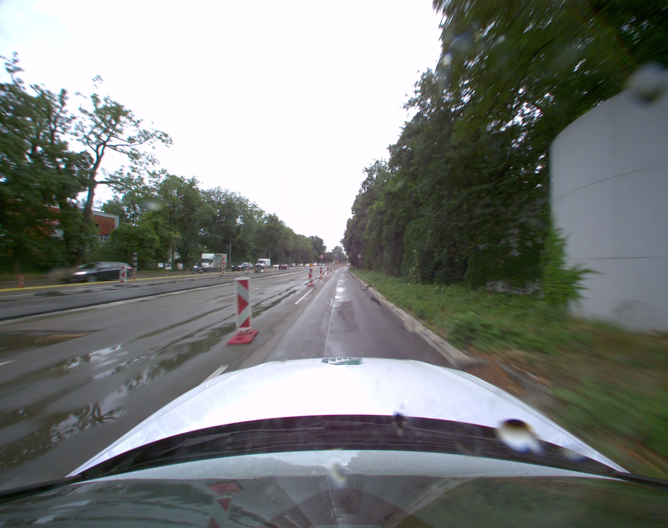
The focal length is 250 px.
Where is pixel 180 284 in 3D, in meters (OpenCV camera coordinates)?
(-10.55, 1.45, 16.72)

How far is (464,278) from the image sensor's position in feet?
47.7

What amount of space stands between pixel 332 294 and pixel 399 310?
214 inches

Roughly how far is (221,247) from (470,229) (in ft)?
170

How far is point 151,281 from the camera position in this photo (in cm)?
1915

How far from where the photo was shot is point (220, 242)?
150 ft

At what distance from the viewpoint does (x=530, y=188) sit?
8.98 m

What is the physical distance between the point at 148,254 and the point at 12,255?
1006cm

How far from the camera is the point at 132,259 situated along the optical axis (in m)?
28.1

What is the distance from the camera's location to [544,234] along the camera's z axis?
287 inches

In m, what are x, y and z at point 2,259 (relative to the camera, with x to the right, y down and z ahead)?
(-26.19, -0.26, 19.46)

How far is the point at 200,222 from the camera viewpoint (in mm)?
45575

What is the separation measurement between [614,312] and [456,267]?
970 centimetres

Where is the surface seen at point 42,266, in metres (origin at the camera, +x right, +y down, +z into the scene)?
(-24.82, 0.36, 20.92)

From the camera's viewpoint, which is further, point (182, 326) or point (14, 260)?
point (14, 260)

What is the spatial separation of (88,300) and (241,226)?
49025 mm

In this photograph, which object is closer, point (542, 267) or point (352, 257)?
point (542, 267)

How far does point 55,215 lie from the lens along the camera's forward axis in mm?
19426

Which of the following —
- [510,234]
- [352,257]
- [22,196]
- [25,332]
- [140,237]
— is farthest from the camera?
[352,257]

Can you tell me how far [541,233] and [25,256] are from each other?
106 feet

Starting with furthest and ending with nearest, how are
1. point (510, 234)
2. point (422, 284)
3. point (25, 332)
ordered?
1. point (422, 284)
2. point (510, 234)
3. point (25, 332)

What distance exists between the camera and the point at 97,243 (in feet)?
79.2

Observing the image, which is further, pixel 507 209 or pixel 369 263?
pixel 369 263
